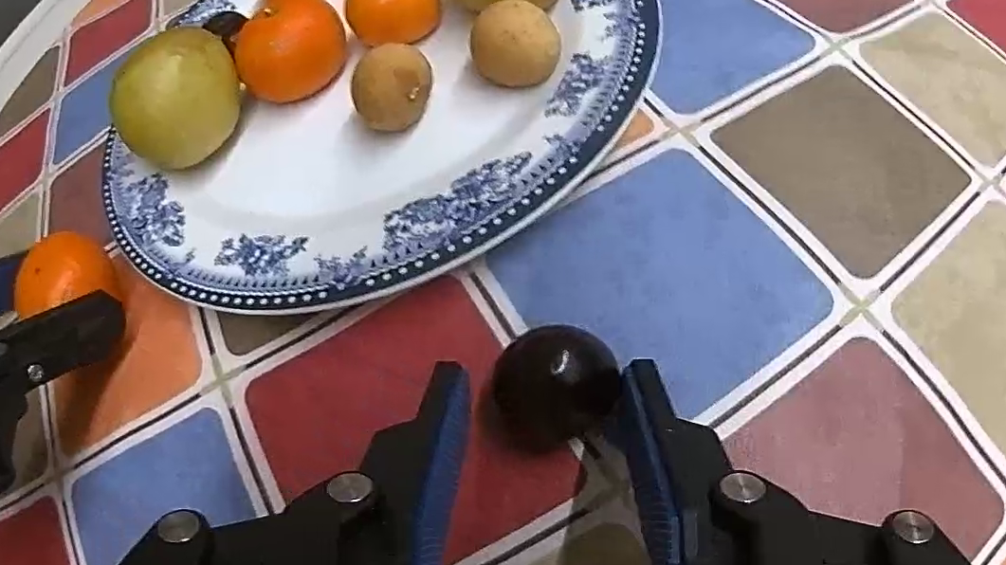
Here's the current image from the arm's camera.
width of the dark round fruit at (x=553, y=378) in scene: 1.0 inches.
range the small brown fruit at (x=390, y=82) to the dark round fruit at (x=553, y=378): 3.9 inches.
